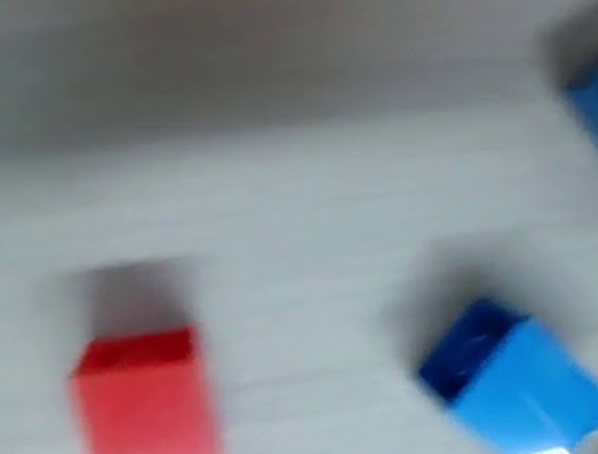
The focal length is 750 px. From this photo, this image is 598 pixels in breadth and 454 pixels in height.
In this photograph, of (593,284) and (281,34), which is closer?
(281,34)

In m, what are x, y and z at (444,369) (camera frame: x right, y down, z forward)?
(0.039, 0.039, 0.197)

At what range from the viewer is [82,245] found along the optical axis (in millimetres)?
188

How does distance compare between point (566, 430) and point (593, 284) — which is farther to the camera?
point (593, 284)

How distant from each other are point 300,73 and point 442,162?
1.80 inches

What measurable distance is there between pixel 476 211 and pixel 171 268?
0.085 m

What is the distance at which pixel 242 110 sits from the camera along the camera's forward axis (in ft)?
0.628

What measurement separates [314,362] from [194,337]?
36 mm

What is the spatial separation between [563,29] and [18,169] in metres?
0.157

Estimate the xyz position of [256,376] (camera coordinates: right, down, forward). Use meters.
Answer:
(-0.012, 0.040, 0.199)

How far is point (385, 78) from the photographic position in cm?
19.6

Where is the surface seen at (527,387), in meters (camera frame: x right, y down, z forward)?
(0.056, 0.041, 0.178)

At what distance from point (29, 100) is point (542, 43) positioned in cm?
14.3

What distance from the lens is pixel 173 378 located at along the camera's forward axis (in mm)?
164

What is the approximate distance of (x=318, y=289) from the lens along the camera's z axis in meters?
0.199

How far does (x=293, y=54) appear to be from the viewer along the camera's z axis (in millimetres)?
192

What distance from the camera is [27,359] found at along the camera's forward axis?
189 mm

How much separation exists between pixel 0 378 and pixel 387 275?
111 mm

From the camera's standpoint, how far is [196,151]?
191 millimetres

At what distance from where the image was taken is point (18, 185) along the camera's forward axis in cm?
18.4
